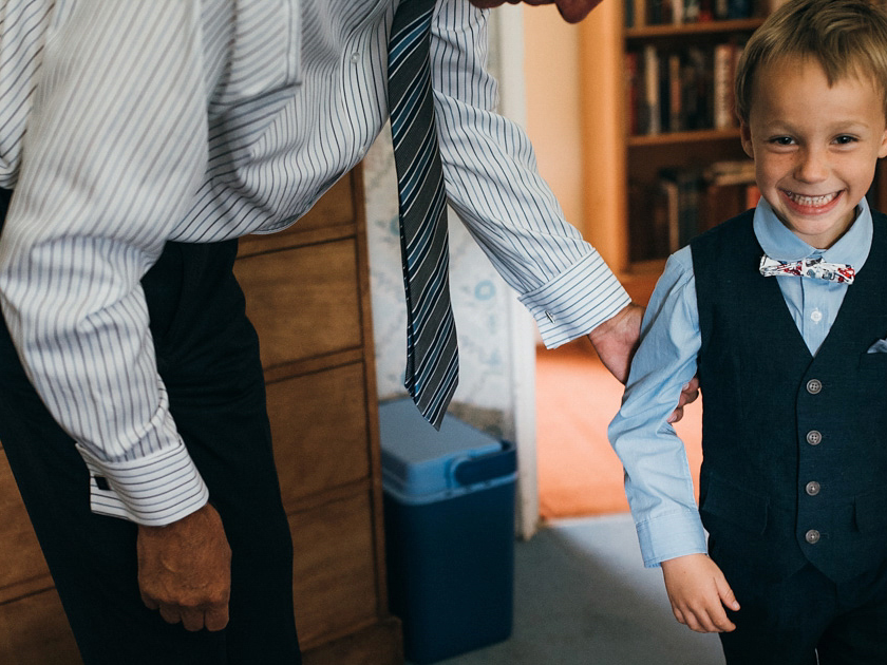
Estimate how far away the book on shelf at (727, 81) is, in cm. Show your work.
Opposite edges: (727, 43), (722, 130)
True size ~ 31.1 cm
Size in the image = sqrt((727 - 722)**2 + (130 - 43)**2) = 87 px
Focal length ~ 1000 px
Distance from the camera = focal length * true size / size in the image = 1000 * 31.1 / 87 = 357.5 cm
